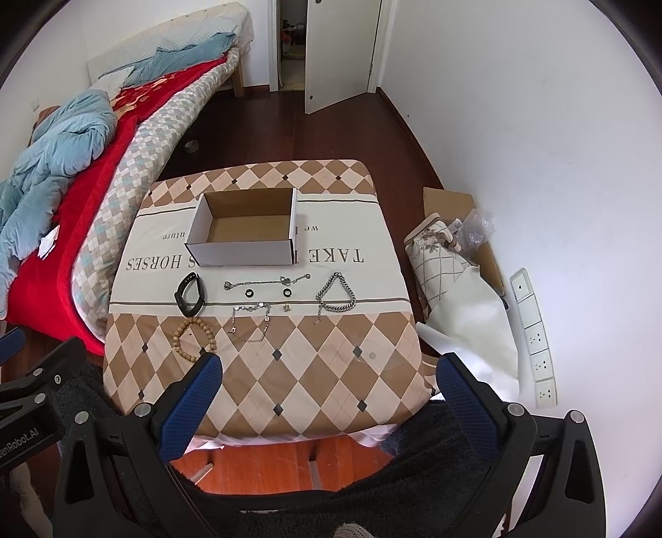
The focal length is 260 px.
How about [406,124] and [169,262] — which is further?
[406,124]

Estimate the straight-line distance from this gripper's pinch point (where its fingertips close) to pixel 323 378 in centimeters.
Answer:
24.7

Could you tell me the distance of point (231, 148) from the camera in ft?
4.25

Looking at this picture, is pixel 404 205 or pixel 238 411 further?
pixel 404 205

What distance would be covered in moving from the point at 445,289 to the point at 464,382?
69.7 cm

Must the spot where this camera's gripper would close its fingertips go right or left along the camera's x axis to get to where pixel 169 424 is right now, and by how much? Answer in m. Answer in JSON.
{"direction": "left", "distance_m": 0.051}

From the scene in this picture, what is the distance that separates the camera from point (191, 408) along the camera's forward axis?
75 mm

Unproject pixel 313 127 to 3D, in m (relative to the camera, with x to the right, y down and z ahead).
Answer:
(-0.101, -0.988, 1.430)

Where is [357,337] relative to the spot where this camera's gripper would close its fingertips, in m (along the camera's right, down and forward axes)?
(0.042, 0.050, 0.255)

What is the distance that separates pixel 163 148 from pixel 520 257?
1.24 meters

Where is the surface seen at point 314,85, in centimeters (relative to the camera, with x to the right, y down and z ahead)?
(-10.2, -131.5, 134.3)

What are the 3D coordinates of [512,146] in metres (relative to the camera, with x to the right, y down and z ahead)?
(0.613, -0.452, 0.601)

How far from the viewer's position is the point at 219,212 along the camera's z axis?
462 millimetres

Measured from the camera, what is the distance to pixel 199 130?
1.40 m

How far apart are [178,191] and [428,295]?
75.6cm

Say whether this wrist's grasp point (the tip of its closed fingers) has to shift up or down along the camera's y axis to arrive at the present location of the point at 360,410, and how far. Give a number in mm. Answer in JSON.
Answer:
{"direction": "down", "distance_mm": 150}

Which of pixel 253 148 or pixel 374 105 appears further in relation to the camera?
pixel 374 105

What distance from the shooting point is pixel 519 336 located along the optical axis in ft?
2.13

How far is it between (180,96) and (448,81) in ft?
4.08

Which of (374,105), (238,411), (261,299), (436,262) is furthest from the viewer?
(374,105)

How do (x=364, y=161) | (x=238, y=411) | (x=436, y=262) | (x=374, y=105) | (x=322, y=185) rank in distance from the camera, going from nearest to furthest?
(x=238, y=411) → (x=322, y=185) → (x=436, y=262) → (x=364, y=161) → (x=374, y=105)

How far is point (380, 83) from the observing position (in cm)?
171.8

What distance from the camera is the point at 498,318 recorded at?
25.86 inches

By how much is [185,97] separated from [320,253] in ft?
3.46

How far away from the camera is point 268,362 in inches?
14.08

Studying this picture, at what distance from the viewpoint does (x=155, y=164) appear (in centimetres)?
60.4
